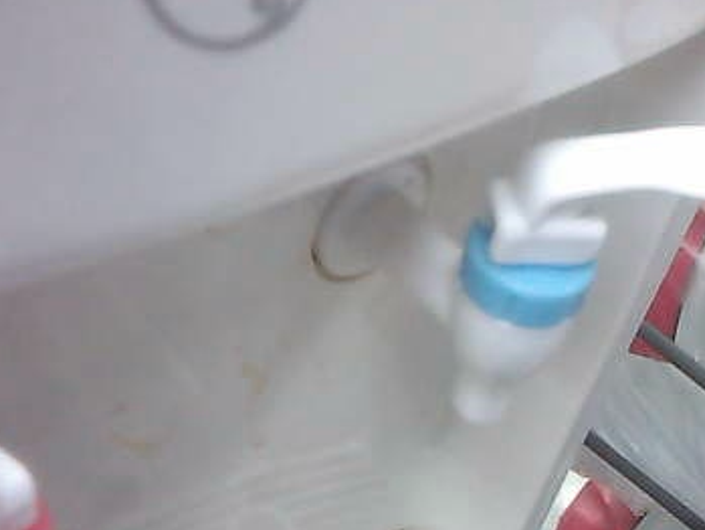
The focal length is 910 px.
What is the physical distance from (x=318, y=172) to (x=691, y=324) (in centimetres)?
44.4

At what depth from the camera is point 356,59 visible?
0.338 feet

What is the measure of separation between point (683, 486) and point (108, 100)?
52.3 centimetres

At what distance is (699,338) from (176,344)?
0.392m

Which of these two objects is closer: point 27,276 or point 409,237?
point 27,276

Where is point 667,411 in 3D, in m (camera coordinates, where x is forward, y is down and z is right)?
(0.529, 0.088, 0.188)

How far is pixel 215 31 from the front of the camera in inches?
3.52

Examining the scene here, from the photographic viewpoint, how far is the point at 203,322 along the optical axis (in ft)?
0.606

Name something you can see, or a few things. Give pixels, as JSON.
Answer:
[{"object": "cold water outlet", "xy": [522, 284]}]

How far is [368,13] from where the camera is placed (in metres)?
0.100

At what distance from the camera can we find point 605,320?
0.244m

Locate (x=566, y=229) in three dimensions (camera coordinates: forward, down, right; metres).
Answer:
(0.153, -0.006, 0.036)

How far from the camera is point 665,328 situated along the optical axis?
0.516 m

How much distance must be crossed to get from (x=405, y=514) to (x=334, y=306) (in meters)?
0.142

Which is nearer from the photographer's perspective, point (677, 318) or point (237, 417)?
point (237, 417)

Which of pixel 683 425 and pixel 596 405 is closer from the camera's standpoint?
pixel 596 405

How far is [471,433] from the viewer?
11.83 inches

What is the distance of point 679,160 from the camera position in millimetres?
149
